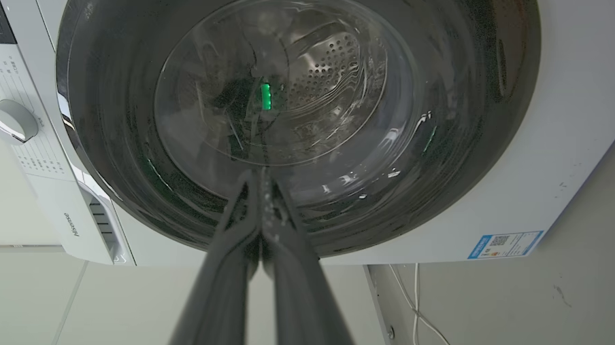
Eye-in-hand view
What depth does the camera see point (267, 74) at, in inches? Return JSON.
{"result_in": 16}
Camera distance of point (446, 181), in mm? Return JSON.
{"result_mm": 448}
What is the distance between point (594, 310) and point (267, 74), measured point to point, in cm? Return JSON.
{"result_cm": 63}
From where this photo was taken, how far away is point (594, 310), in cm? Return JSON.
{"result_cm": 58}
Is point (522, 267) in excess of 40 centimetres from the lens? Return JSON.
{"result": true}
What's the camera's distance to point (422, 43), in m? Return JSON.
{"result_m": 0.34}
